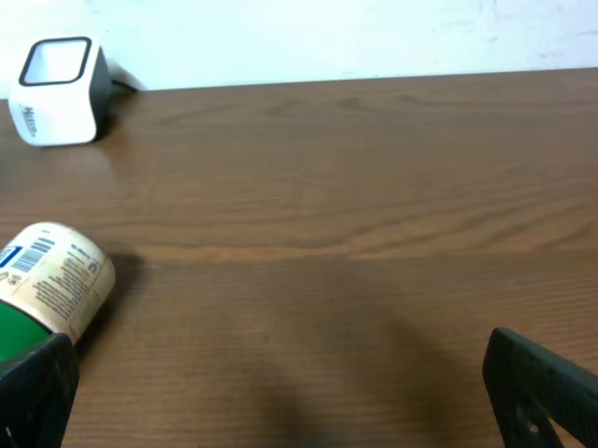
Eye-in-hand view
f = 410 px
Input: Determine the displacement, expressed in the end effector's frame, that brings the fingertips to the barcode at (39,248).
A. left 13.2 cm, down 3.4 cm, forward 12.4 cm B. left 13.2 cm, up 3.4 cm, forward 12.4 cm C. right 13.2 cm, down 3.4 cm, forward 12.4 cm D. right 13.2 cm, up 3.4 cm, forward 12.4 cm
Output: A
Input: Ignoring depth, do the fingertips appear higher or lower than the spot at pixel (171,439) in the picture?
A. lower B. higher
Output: B
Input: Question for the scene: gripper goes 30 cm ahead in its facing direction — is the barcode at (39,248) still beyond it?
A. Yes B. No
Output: B
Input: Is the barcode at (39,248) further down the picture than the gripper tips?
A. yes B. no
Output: B
